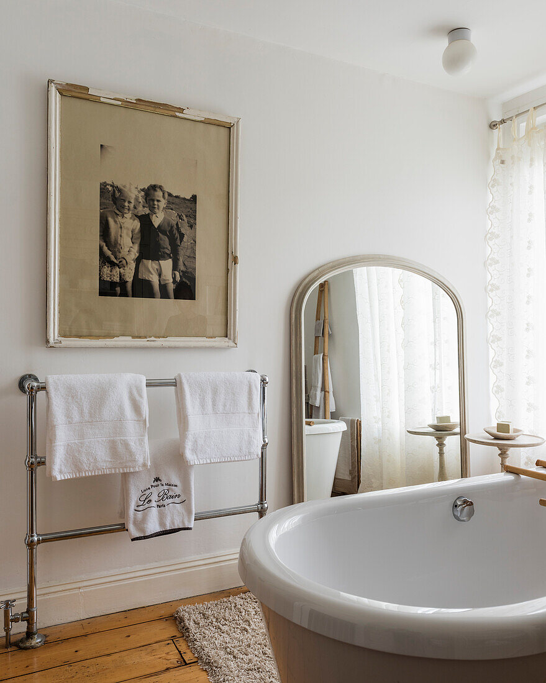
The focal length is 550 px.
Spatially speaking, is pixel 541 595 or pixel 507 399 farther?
pixel 507 399

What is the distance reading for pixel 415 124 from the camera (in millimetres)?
2775

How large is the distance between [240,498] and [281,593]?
120 cm

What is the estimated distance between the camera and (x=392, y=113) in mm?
2705

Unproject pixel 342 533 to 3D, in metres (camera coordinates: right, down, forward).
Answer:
(0.22, 0.60, 1.72)

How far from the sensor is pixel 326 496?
244 centimetres

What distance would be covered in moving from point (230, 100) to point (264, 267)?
70 cm

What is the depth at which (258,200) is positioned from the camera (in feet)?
7.73

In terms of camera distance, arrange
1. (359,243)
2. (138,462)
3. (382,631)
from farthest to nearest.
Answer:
1. (359,243)
2. (138,462)
3. (382,631)

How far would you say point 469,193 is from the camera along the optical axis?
2943 millimetres

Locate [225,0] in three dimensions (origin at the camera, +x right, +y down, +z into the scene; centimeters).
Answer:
(-18, -128, 209)

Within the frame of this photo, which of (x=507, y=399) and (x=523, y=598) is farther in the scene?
(x=507, y=399)

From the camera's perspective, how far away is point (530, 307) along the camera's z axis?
282 cm

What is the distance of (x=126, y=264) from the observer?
2.08m

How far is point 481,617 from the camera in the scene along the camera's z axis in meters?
0.99

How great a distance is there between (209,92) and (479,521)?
1.95 m

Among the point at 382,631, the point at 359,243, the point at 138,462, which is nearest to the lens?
the point at 382,631

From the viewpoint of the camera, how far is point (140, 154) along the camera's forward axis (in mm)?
2113

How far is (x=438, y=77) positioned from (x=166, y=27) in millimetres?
1353

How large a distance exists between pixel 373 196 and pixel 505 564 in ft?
5.46

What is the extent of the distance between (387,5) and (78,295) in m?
1.60

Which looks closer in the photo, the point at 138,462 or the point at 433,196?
the point at 138,462

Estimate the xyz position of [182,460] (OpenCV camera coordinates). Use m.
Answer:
(-0.33, 0.43, 2.01)
